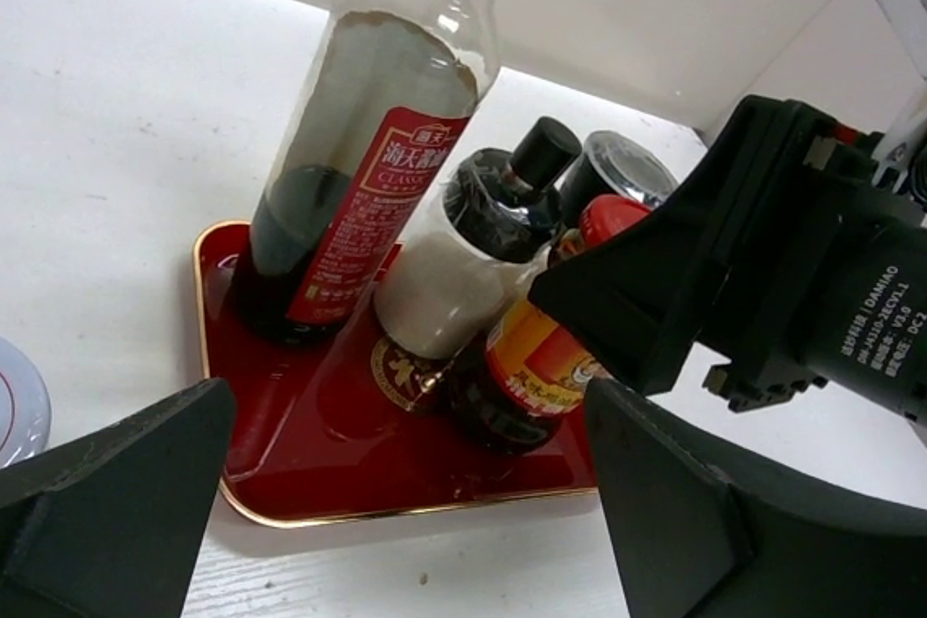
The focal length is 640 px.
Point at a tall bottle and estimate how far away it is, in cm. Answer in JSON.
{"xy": [407, 65], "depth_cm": 21.2}
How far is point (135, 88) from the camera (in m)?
0.39
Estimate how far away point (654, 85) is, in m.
0.78
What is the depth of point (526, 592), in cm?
30.7
